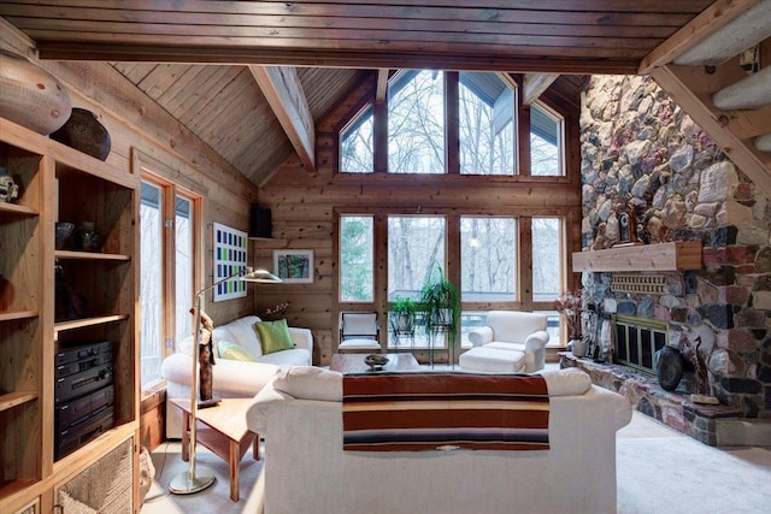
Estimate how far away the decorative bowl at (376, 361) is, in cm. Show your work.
Endpoints: (364, 360), (389, 360)
Real span ≈ 23.2 cm
Span in pixels = 389 - 364 = 25 px
Focal length ≈ 420 px
Depth = focal length * real span / span in pixels = 420 * 23.2 / 25 = 389.8 cm
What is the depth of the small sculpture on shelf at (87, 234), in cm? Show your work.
Endpoints: (87, 221), (87, 251)
Real span ≈ 14.7 cm
Span in pixels = 251 - 221 = 30 px
Depth = focal length * real span / span in pixels = 420 * 14.7 / 30 = 205.8 cm
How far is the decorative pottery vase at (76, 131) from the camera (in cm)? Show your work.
Endpoints: (51, 133), (106, 159)
Real span ≈ 26.7 cm
Span in pixels = sqrt((106 - 51)^2 + (159 - 133)^2) = 61 px
Depth = focal length * real span / span in pixels = 420 * 26.7 / 61 = 183.8 cm
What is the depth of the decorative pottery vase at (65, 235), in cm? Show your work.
Endpoints: (63, 221), (63, 249)
Real span ≈ 12.2 cm
Span in pixels = 249 - 221 = 28 px
Depth = focal length * real span / span in pixels = 420 * 12.2 / 28 = 183.0 cm
